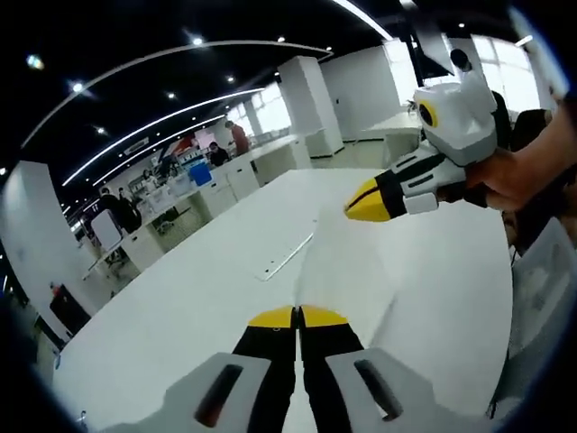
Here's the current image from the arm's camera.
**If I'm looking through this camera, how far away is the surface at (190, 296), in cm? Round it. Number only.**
49

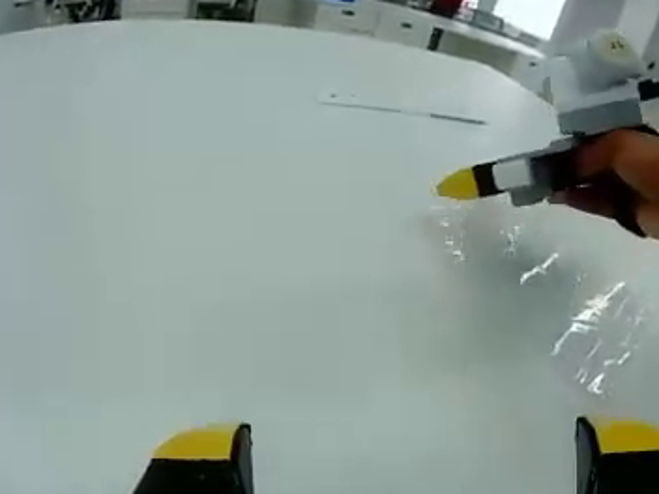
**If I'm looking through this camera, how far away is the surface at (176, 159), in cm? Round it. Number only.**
35

